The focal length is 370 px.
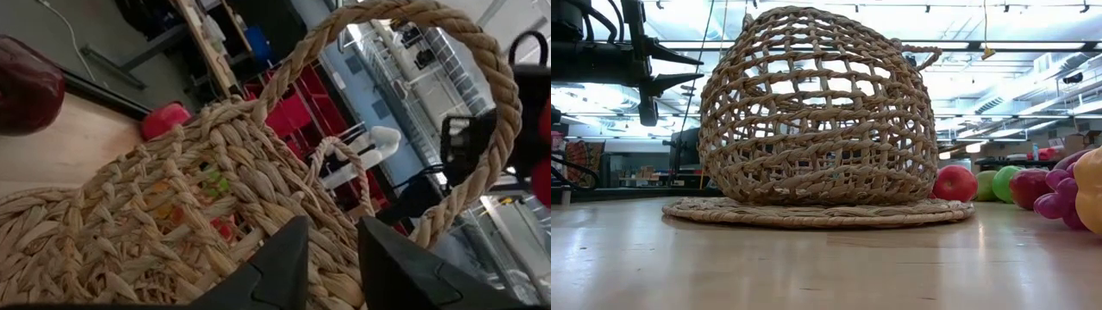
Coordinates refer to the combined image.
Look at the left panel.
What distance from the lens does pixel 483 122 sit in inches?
14.83

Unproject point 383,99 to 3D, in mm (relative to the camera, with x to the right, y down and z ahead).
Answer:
(1335, -685, 4480)

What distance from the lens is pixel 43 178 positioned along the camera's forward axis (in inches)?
13.46

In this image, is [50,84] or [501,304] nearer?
[501,304]

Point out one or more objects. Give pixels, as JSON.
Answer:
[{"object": "tan wicker basket", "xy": [165, 224]}, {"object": "loop handle", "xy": [471, 65]}]

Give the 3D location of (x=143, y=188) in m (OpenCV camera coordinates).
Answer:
(-0.074, 0.020, 0.214)

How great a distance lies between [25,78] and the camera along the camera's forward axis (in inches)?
11.44

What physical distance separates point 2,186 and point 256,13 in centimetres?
428.6

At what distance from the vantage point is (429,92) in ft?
14.130

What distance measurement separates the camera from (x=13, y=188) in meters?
0.305

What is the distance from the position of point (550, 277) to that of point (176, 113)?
4841 millimetres

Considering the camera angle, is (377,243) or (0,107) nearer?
(377,243)

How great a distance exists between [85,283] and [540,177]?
0.366 metres

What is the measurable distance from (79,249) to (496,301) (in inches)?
8.00

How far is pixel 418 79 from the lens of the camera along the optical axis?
4270 millimetres

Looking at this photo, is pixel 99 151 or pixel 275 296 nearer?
pixel 275 296

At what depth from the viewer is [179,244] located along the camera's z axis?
0.572 feet

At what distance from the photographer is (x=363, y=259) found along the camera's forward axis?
0.096 meters
